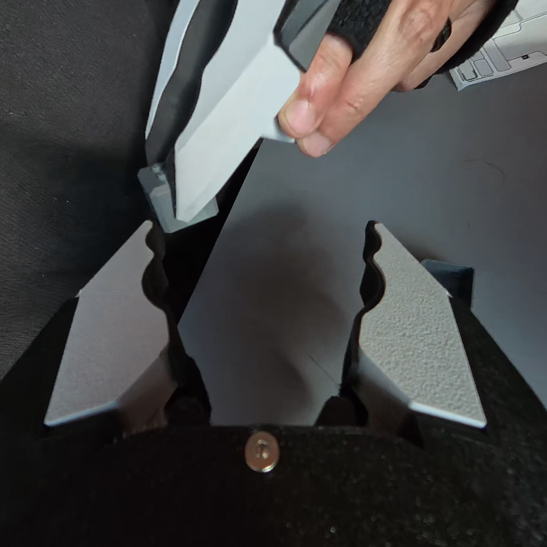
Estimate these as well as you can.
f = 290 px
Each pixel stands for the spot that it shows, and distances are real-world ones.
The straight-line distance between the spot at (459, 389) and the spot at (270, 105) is 8.6 cm.
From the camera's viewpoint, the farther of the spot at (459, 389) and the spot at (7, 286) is the spot at (7, 286).
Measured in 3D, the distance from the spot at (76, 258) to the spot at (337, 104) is 16.0 cm.
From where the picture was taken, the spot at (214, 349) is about 19.6 cm away.
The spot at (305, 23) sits 6.9 cm from the camera.
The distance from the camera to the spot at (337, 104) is 9.8 cm.
